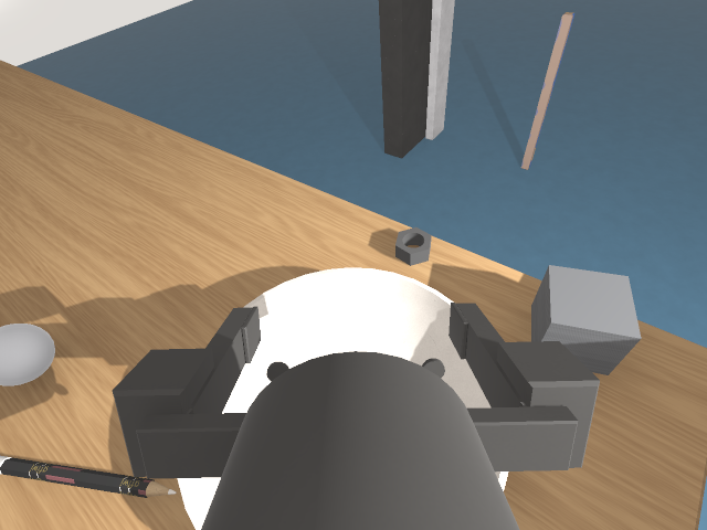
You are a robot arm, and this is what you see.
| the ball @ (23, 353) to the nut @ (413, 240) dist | 27.2 centimetres. |
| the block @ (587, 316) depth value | 20.4 centimetres. |
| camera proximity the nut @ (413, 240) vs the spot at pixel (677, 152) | The nut @ (413, 240). |
